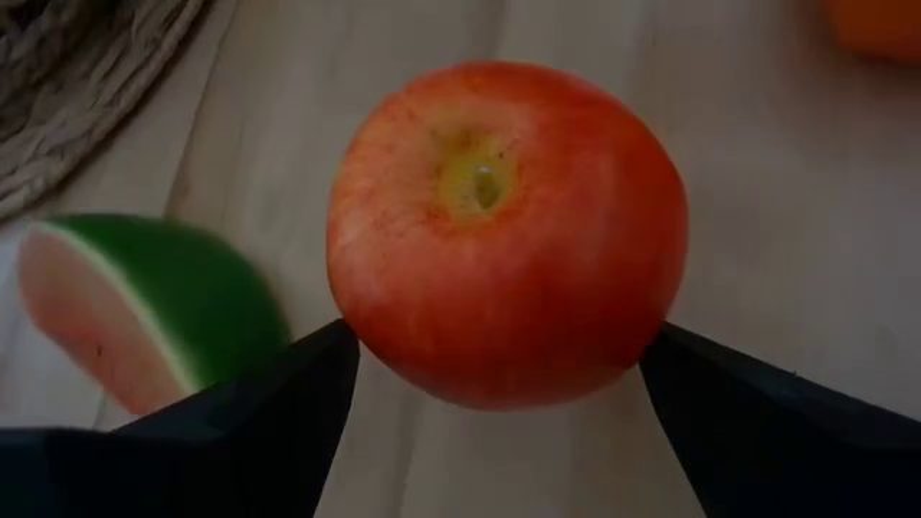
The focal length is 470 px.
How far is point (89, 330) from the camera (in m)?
0.161
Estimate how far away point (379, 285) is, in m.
0.086
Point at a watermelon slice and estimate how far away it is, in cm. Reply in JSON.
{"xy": [146, 295], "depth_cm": 13.4}
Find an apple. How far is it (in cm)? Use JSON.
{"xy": [507, 225], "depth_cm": 7.9}
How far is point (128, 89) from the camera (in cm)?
21.8
